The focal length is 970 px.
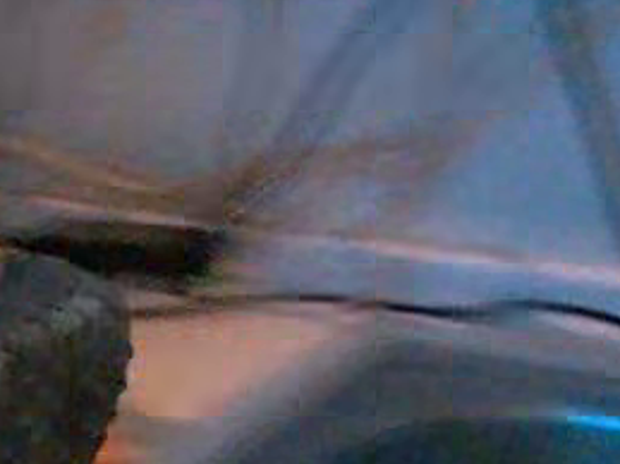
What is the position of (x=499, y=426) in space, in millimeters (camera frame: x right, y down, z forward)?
(94, 97, 470)

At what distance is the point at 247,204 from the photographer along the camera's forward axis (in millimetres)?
640

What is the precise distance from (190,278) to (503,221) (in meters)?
0.209

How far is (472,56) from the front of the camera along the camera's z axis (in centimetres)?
54.2

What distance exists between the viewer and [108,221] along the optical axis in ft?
2.271

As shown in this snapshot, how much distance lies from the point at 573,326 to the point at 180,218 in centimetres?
27.8

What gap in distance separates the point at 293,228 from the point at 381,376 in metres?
0.161

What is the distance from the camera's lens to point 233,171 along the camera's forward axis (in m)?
0.641

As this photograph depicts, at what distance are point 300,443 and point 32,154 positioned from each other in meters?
0.400

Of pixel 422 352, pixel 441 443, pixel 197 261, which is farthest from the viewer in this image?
pixel 197 261

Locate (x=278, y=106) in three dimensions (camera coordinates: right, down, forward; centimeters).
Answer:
(-1.9, -8.0, 61.2)

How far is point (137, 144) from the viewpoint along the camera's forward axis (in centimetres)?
68.4

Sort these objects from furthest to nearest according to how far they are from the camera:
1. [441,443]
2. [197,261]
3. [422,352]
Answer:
[197,261] → [422,352] → [441,443]

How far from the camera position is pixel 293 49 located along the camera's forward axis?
23.50 inches

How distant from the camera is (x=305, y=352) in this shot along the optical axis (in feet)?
1.751

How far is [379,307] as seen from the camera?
59.1 cm

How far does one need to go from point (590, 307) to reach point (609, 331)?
1.7 centimetres

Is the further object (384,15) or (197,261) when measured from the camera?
(197,261)

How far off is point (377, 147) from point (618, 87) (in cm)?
15.3

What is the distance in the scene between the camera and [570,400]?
474mm

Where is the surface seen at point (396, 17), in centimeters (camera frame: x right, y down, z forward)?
(5.1, -12.5, 55.6)

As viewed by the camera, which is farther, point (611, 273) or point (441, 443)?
point (611, 273)

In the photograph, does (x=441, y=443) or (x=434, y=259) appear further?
(x=434, y=259)
